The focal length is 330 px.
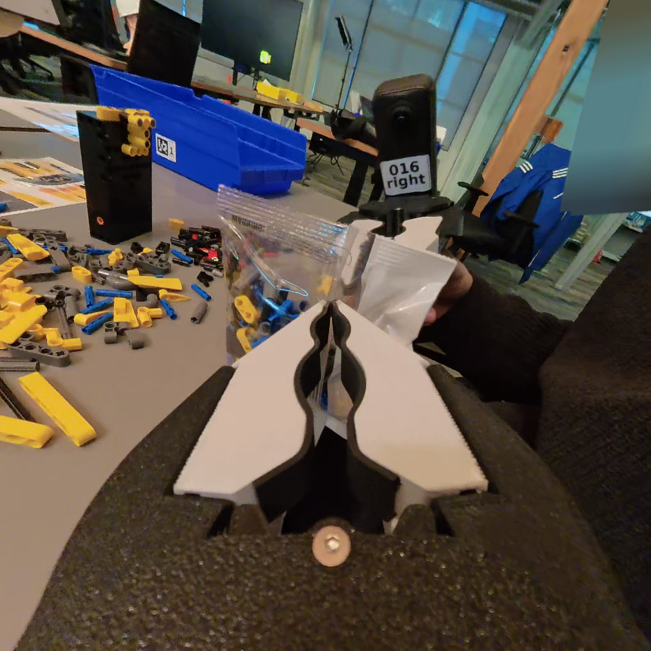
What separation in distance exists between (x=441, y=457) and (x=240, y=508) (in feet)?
0.137

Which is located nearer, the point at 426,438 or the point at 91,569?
the point at 91,569

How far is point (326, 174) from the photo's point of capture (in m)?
4.695

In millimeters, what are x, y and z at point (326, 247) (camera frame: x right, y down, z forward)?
(1, -36, 157)

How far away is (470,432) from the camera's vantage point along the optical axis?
7.4 cm

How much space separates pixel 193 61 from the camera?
2.051 m

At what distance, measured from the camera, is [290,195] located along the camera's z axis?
0.660m

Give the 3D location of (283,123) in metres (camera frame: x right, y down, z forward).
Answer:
(-0.610, -3.014, 5.051)

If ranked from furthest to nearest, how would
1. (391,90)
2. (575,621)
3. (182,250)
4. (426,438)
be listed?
(182,250) → (391,90) → (426,438) → (575,621)

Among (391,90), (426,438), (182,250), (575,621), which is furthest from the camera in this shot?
(182,250)

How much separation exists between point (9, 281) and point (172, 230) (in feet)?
0.576

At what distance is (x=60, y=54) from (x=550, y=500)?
2.829m

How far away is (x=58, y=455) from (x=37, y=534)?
36mm

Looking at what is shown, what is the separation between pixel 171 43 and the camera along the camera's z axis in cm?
186.4

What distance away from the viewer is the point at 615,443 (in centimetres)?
16.4

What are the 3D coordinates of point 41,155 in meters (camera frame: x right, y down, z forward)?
(-0.371, -0.222, 0.451)

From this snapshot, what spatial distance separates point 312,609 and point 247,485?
0.98 inches

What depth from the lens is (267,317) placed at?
0.170 metres

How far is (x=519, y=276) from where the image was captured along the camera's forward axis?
3457 mm

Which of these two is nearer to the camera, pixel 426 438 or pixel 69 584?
pixel 69 584

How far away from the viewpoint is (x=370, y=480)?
0.070m

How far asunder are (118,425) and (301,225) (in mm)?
143
